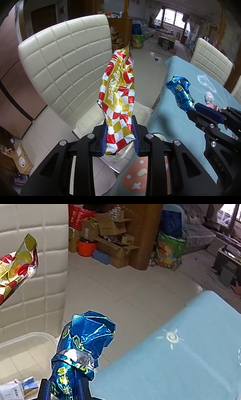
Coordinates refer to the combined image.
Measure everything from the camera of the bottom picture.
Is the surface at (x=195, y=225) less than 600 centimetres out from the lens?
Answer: yep
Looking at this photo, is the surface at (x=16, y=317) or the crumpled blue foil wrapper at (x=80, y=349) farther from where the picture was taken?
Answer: the surface at (x=16, y=317)
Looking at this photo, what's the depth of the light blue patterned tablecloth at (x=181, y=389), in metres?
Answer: around 0.252 metres
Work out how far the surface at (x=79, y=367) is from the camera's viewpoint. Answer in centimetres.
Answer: around 12.4 centimetres
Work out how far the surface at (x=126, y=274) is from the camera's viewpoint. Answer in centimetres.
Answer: around 220.3 centimetres
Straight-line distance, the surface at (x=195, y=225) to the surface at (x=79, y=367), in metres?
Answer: around 4.767 metres
